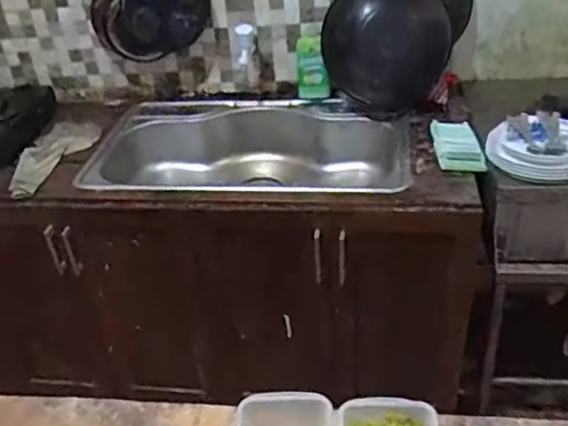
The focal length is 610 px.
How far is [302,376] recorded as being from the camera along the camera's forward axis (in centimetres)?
160.1

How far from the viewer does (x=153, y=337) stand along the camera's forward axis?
1.686m

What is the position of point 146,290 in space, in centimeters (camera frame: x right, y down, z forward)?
(-37.1, 21.0, 162.6)

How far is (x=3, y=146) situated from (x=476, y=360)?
145.2 centimetres

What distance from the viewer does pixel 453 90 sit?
1.711m

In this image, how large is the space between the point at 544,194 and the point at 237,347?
85.7 centimetres

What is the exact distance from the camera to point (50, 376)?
1.791 meters

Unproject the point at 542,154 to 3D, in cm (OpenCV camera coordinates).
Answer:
(56.2, -12.8, 134.5)

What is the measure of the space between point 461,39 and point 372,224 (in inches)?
26.43

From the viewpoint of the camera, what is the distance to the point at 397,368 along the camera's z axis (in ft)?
4.929

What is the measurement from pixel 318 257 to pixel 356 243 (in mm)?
98

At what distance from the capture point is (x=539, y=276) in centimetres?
139.7

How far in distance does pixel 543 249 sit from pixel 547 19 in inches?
26.55

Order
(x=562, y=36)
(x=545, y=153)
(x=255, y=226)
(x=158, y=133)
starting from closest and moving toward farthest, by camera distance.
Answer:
(x=545, y=153), (x=255, y=226), (x=562, y=36), (x=158, y=133)

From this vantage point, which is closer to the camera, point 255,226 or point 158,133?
point 255,226

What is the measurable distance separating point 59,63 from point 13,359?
94.5cm

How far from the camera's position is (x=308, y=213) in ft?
4.685

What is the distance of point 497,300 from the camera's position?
1522 mm

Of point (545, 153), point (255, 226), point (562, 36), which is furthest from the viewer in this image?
point (562, 36)

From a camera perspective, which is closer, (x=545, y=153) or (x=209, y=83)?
(x=545, y=153)

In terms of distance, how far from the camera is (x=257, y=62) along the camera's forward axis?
1.846m

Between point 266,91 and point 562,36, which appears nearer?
point 562,36

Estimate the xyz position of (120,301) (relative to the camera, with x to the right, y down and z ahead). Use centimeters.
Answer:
(-44.5, 24.0, 163.7)
